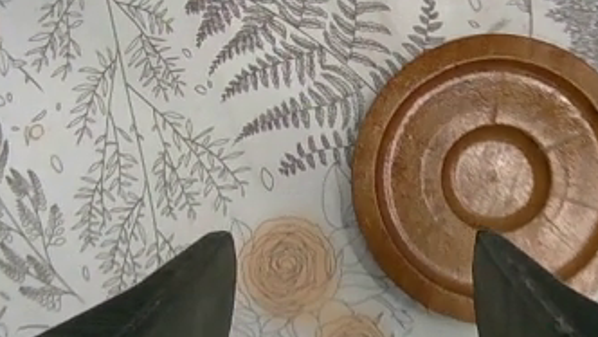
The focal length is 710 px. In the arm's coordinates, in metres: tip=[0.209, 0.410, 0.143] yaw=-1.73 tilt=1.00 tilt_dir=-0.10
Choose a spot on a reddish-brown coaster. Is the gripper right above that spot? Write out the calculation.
Reddish-brown coaster: pixel (499, 136)
Spot straight below the gripper: (388, 247)
Error right in the image ≈ 0.043 m
Error up in the image ≈ 0.042 m
Image right, in the arm's axes = (cos(yaw), sin(yaw)) = (cos(-1.73), sin(-1.73)) = (-0.159, -0.987)
Image up, in the arm's axes = (-sin(yaw), cos(yaw)) = (0.987, -0.159)
Move = error right × image right + error up × image up = 0.043 × (-0.159, -0.987) + 0.042 × (0.987, -0.159) = (0.035, -0.049) m
Goal = tip + move = (0.209, 0.410) + (0.035, -0.049) = (0.244, 0.361) m
Distance to move = √(0.035² + (-0.049)²) = 0.060 m
Lined up (within 0.02 m)? 0.060 ≥ 0.02, so no
